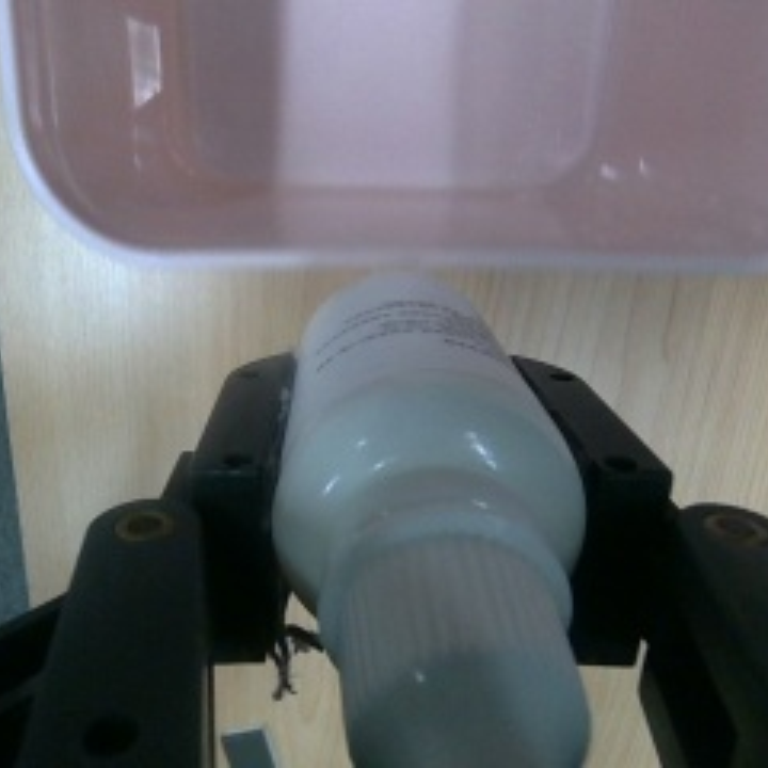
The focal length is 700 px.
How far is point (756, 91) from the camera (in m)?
0.16
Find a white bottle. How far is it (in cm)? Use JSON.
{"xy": [430, 491], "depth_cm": 6.6}
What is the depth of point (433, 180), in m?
0.24
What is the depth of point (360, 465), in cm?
7.0
